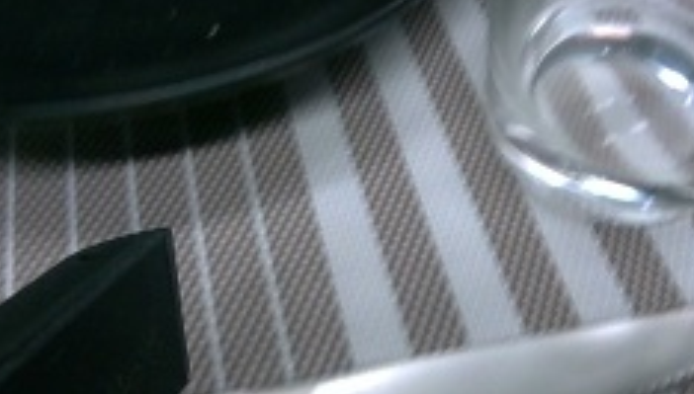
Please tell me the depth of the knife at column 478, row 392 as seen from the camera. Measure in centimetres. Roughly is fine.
Approximately 11 cm

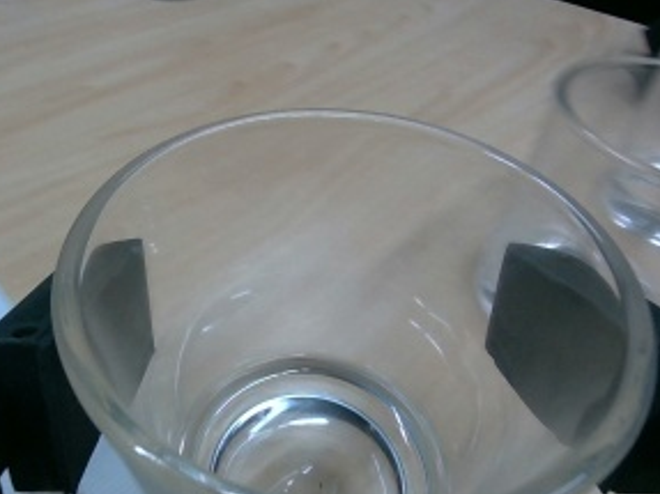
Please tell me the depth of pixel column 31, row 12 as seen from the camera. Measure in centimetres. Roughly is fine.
Approximately 36 cm

